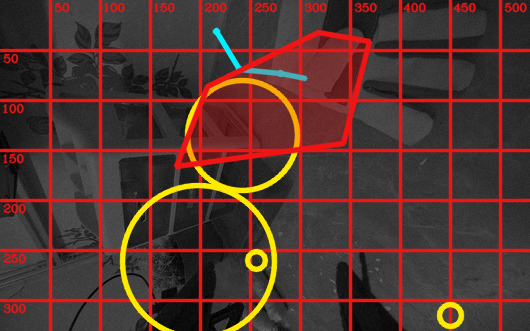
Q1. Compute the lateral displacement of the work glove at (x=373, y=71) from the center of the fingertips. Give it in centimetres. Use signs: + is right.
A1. 11.5

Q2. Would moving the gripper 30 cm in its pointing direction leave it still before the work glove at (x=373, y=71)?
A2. No.

